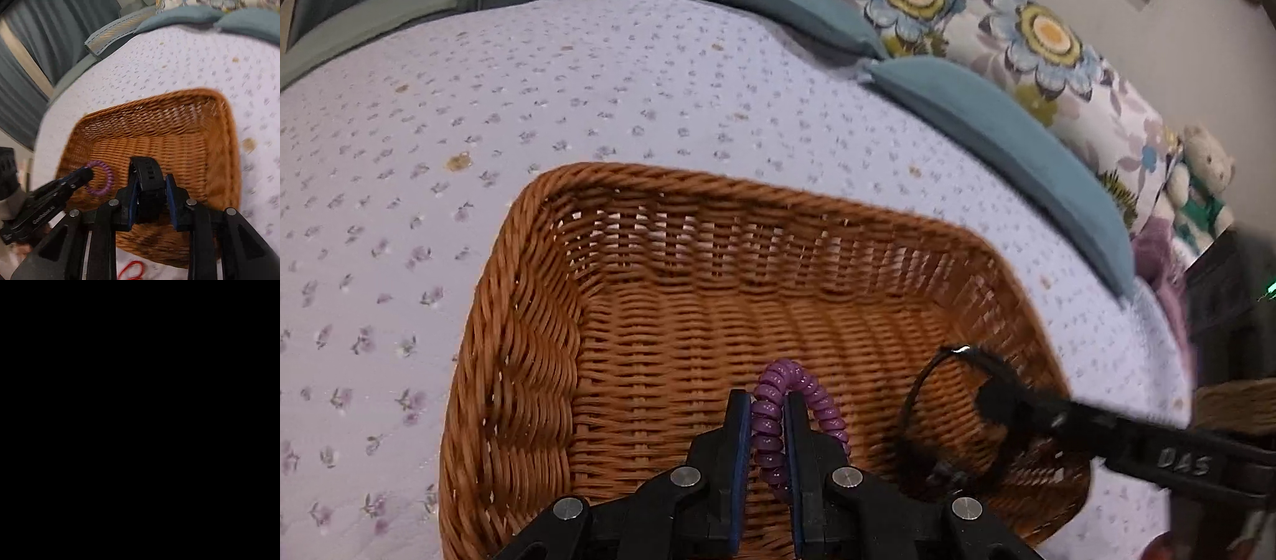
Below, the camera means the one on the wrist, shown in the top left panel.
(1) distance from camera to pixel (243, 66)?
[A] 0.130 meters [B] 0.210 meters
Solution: B
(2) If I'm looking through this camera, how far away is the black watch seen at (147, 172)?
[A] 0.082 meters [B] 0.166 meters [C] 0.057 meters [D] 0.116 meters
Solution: D
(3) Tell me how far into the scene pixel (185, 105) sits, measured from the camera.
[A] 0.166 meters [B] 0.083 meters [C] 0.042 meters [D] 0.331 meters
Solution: A
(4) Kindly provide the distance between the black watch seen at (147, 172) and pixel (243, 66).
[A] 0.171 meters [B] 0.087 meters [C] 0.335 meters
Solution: C
